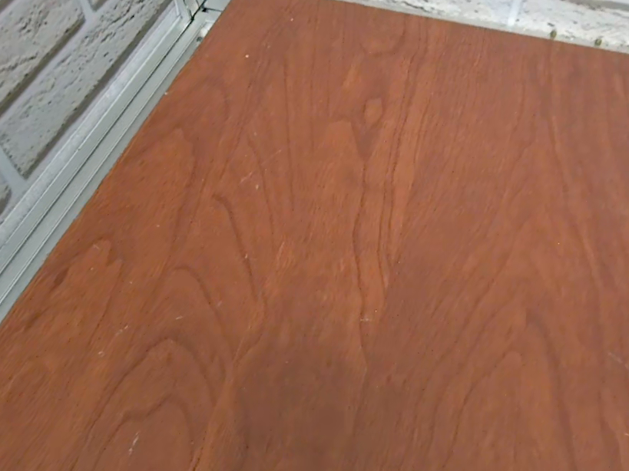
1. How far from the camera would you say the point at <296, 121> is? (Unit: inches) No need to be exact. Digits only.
14
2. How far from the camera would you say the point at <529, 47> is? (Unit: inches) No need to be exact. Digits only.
16
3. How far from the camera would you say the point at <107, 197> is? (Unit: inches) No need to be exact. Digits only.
13
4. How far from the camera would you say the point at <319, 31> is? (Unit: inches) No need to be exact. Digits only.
16
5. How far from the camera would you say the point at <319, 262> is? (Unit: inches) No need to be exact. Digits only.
11
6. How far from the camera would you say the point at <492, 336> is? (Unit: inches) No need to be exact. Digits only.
10
